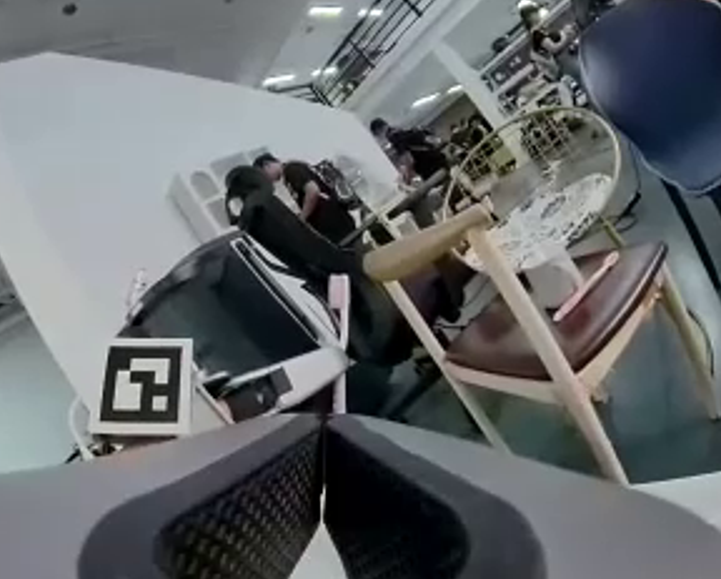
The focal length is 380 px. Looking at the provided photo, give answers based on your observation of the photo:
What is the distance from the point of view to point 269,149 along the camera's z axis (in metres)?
3.551

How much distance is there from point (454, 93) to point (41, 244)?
7065 mm

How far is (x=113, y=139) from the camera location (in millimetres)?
2554

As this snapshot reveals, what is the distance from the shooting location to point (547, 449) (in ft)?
3.130

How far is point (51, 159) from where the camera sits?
2.166 meters

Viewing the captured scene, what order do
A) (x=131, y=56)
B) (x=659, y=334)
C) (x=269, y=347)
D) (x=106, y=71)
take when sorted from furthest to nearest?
(x=131, y=56) > (x=106, y=71) > (x=269, y=347) > (x=659, y=334)

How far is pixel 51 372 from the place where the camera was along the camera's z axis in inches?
141.58

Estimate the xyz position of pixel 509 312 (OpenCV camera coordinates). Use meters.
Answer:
(0.310, 0.051, 0.777)

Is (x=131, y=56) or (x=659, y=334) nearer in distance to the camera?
(x=659, y=334)

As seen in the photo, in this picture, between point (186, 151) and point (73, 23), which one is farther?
point (73, 23)

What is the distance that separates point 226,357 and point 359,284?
637 mm

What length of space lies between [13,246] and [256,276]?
3.703 feet

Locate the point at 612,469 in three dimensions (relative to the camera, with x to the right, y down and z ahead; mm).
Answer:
(384, 284, 518)

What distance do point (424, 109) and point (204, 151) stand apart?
209.77 inches

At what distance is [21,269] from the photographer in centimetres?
129.2

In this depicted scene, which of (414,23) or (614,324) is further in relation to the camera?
(414,23)

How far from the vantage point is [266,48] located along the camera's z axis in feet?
22.270

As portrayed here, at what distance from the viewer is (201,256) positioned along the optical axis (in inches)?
56.77

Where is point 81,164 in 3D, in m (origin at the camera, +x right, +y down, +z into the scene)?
(-2.116, -0.896, 2.320)

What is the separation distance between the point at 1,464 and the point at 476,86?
25.466 feet

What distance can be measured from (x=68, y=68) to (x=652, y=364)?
4.273 metres

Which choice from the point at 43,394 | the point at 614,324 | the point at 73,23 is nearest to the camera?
the point at 614,324

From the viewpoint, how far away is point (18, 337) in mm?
3492
